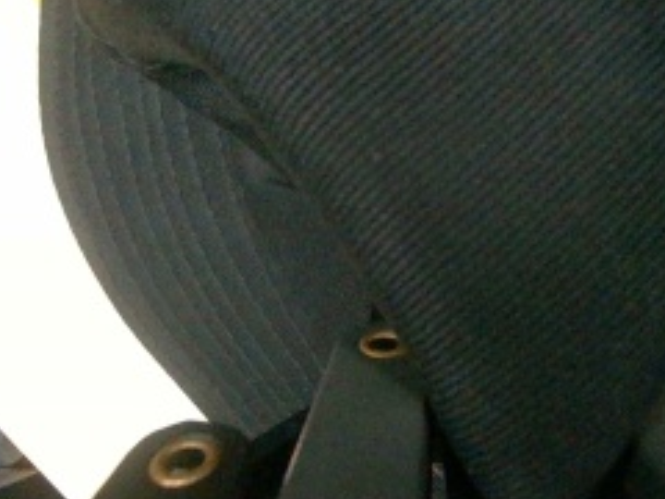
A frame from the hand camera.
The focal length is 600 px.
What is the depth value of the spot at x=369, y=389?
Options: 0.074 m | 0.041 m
0.074 m
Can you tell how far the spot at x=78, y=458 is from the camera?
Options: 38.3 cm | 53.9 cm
38.3 cm
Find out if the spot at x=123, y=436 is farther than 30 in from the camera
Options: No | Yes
No
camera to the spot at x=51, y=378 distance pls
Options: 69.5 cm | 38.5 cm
38.5 cm
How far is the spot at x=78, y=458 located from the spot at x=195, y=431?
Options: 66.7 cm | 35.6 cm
35.6 cm
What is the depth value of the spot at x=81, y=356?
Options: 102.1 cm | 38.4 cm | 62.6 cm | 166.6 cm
38.4 cm
